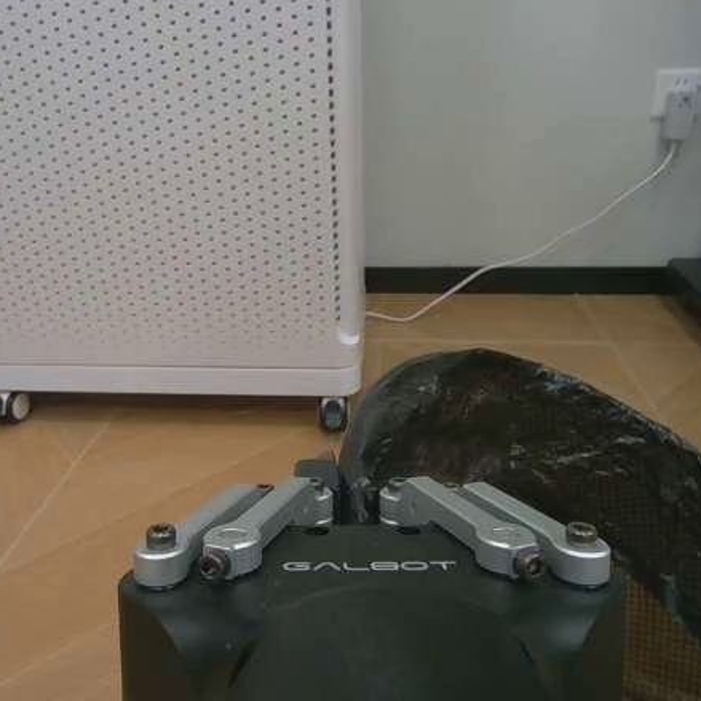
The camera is 20 inches above the floor.
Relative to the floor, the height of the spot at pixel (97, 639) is 0 inches.
